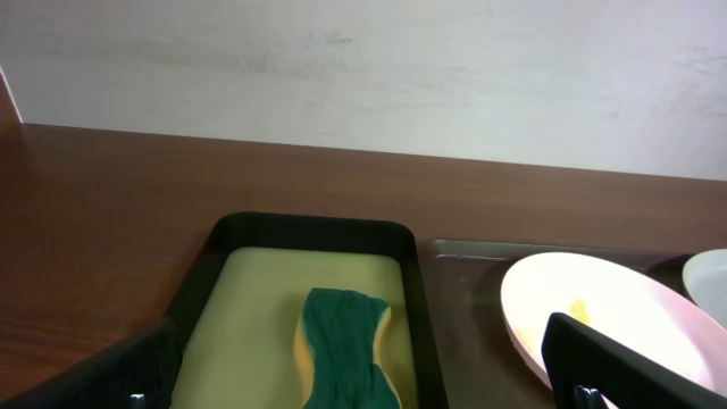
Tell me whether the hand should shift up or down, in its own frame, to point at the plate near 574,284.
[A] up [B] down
[B]
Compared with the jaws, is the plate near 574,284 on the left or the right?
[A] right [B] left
[A]
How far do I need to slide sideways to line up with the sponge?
1.5 cm left.
